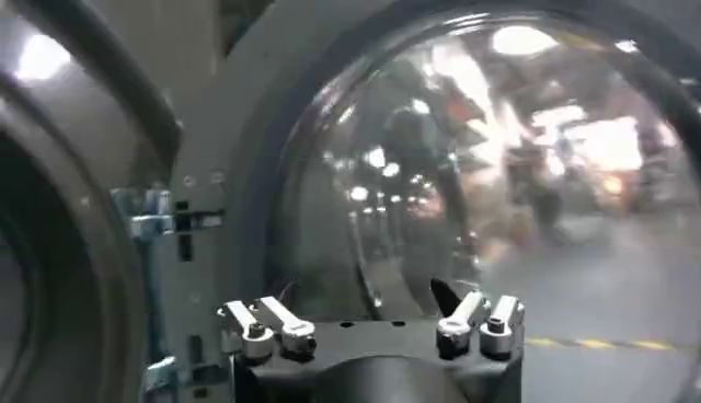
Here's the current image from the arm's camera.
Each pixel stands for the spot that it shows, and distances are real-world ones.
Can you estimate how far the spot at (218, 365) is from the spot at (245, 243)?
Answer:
94 mm
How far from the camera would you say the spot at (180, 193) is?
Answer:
270 mm
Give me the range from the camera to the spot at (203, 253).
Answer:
276 mm
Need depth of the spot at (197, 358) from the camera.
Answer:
272 mm
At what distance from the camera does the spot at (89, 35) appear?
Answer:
250 mm
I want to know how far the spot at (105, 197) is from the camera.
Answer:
262 mm
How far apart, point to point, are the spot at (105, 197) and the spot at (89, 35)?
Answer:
113 mm
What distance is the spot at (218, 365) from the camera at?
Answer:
273 mm
